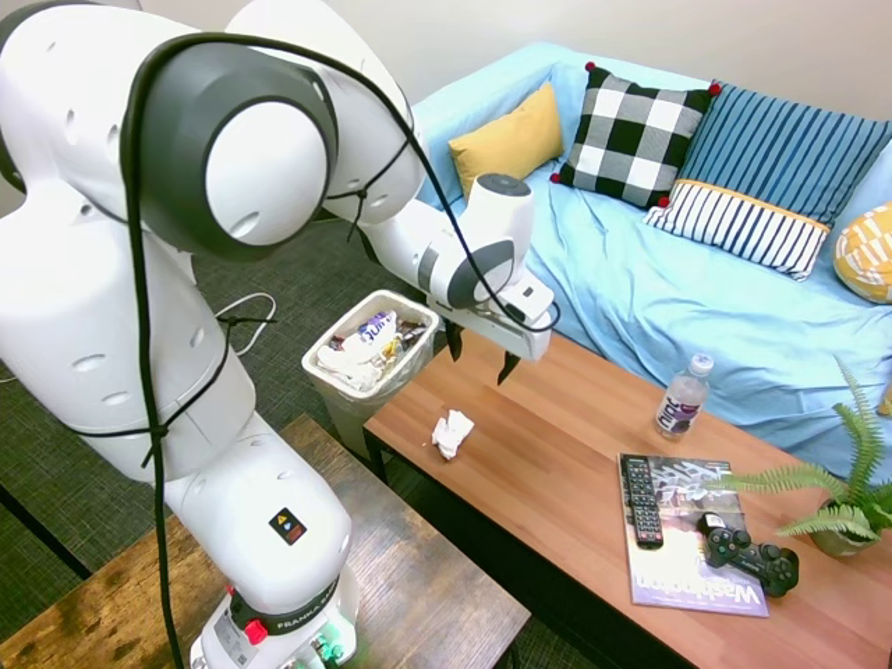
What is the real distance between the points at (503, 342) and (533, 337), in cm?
6.2
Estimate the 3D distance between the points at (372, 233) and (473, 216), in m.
0.121
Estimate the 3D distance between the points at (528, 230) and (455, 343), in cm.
26.7
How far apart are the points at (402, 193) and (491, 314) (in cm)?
37.4
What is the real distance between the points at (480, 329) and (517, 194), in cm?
24.1
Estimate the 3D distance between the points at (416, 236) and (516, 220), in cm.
12.3
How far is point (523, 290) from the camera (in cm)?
74.3
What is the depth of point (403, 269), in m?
0.661
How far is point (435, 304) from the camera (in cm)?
85.1
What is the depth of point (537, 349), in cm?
76.6
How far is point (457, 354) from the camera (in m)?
0.905
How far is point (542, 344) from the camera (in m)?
0.775
